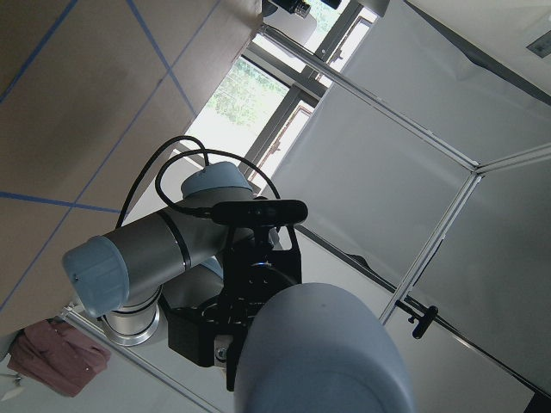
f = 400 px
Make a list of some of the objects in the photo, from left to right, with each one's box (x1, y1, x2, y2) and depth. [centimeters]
metal frame: [60, 305, 221, 413], 135.0 cm
metal frame: [380, 173, 481, 325], 152.0 cm
black clamp: [395, 300, 438, 339], 138.5 cm
metal frame: [476, 143, 551, 175], 120.7 cm

